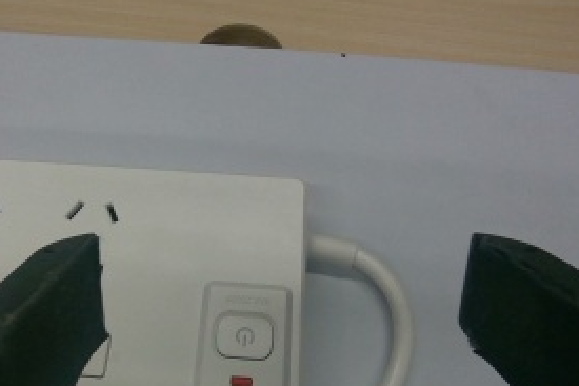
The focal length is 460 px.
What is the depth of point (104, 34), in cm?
26.5
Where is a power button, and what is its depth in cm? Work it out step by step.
Pixel: (245, 330)
Opposite edges: (217, 336), (272, 336)
Size in the image = 272 - 217 = 55 px
Actual size ~ 1.7 cm
Depth = focal length * actual size / size in the image = 460 * 1.7 / 55 = 14.2 cm
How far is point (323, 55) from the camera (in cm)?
22.7
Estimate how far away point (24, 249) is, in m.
0.161
